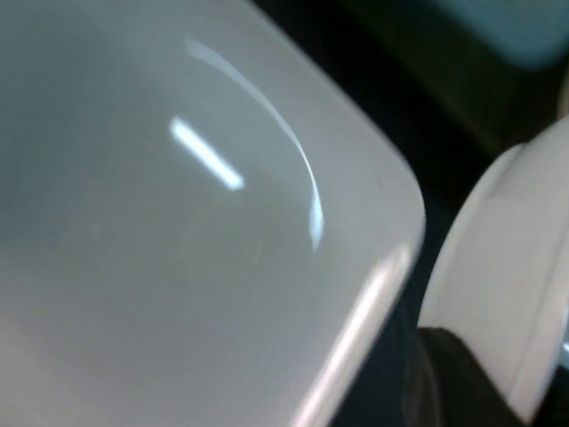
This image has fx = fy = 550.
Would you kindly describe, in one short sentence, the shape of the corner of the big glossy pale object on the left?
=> The corner is smoothly rounded.
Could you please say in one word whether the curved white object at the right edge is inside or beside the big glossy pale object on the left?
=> Beside
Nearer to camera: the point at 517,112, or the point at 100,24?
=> the point at 100,24
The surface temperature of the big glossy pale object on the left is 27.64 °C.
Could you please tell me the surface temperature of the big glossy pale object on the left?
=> 27.64 °C
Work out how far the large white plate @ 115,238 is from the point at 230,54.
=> approximately 11.3 cm
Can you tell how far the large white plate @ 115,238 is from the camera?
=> approximately 28.6 cm
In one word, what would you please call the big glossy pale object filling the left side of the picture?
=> Plate
